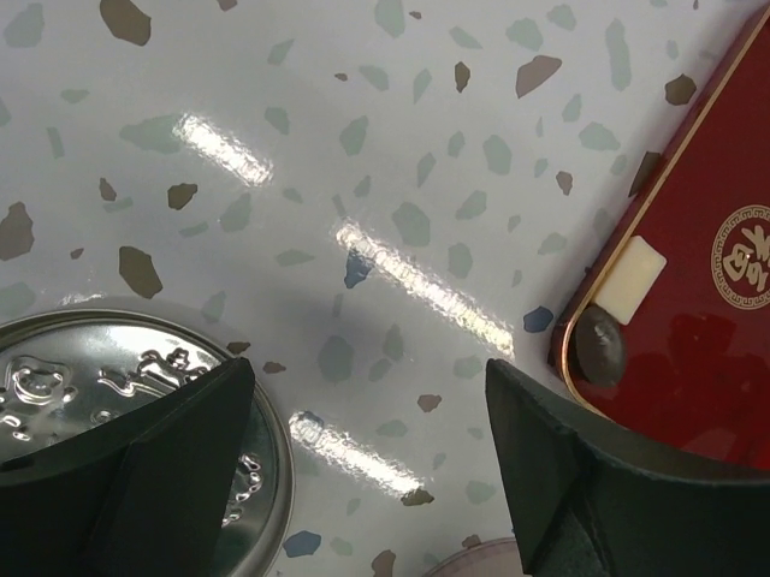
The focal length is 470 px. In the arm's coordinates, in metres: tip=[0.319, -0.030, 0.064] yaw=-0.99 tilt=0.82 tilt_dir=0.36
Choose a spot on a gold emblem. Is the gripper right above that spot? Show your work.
Gold emblem: pixel (741, 243)
Spot straight below the gripper: (342, 343)
Offset right in the image: about 0.209 m
Offset up in the image: about 0.047 m
Image right, in the arm's axes = (cos(yaw), sin(yaw)) = (cos(-0.99), sin(-0.99)) = (0.549, -0.836)
Image up, in the arm's axes = (-sin(yaw), cos(yaw)) = (0.836, 0.549)
Move = offset right * image right + offset up * image up = 0.209 * (0.549, -0.836) + 0.047 * (0.836, 0.549) = (0.154, -0.149) m
New position = tip + move = (0.319, -0.030) + (0.154, -0.149) = (0.473, -0.179) m
Distance to move = sqrt(0.154^2 + (-0.149)^2) = 0.214 m
Lined up (within 0.02 m)? 0.214 >= 0.02, so no
